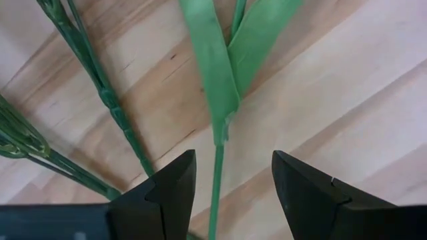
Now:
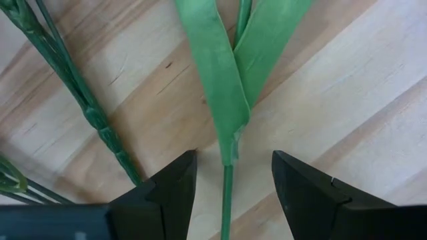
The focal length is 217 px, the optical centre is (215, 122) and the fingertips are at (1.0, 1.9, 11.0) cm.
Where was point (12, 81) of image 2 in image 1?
[41, 62]
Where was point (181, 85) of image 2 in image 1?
[182, 74]
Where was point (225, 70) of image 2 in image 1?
[219, 63]
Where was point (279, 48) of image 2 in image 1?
[268, 46]
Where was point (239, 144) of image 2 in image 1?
[230, 128]
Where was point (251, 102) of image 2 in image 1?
[240, 92]
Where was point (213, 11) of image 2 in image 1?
[212, 13]
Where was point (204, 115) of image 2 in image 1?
[202, 101]
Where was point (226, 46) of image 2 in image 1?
[221, 43]
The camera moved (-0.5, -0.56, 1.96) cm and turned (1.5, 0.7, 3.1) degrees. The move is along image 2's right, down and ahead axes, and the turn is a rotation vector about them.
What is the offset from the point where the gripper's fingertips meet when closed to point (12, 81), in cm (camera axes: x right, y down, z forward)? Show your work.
Match in image 1: (41, 62)
Lens distortion: small
Corrected for the turn = (41, 62) rotated by (-1.5, -0.7, -3.1) degrees = (35, 77)
Shift in x = 35 - 12 = 23 px
Pixels from centre = 35 - 215 = -180 px
Depth = (focal length * move right - pixels from centre * move ahead) / shift = (217 * (-0.5) - (-180) * 1.96) / 23 = (-108.5 - (-352.8)) / 23 = 244.3 / 23 = 10.6 cm
Right of the camera: about -10.1 cm
Down from the camera: about -2.1 cm
From the fingertips = (right, down, depth) - fingertips = (-10.1, -2.1, 10.6) - (1.0, 1.9, 11.0) = (-11.1, -4.0, -0.4) cm
If I closed now, would that point be between the fingertips? no
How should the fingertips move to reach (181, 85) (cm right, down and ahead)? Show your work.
Match in image 1: (182, 74)
Lens distortion: small
Corrected for the turn = (182, 74) rotated by (-1.5, -0.7, -3.1) degrees = (177, 82)
Shift in x = 177 - 181 = -4 px, too small to triangulate
Depth: about 12.0 cm
Right of the camera = (x - centre x) * depth / focal length = (181 - 215) * 12.0 / 217 = -1.9 cm
Down from the camera = (y - centre y) * depth / focal length = (85 - 122) * 12.0 / 217 = -2.0 cm
From the fingertips = (right, down, depth) - fingertips = (-1.9, -2.0, 12.0) - (1.0, 1.9, 11.0) = (-2.9, -3.9, 1.0) cm
If I closed now, would that point be between the fingertips? no
